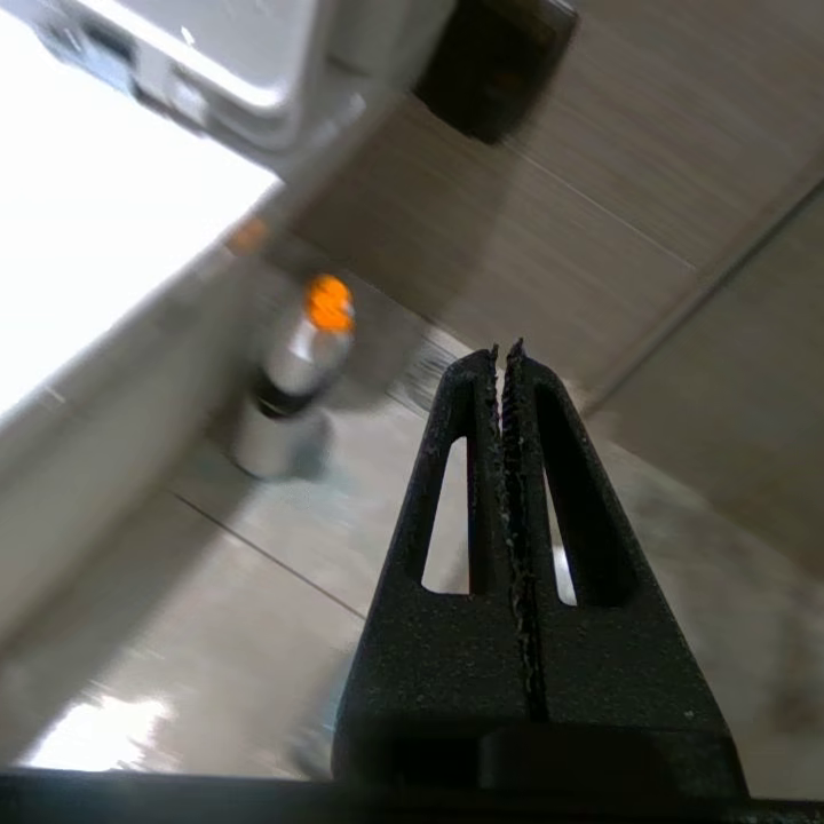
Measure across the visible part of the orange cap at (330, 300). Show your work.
Physical size ≈ 4.4 cm
Edges: (330, 275), (330, 331)
Size in pixels = 331 − 275 = 56 px
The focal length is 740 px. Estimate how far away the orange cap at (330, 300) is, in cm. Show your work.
Depth = focal length × physical size ÷ size in pixels = 740 × 4.4 ÷ 56 = 58.1 cm
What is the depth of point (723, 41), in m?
0.55
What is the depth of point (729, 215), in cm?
65.1
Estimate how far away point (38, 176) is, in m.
0.35
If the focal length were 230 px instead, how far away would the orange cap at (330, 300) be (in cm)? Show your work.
Depth = focal length × physical size ÷ size in pixels = 230 × 4.4 ÷ 56 = 18.1 cm
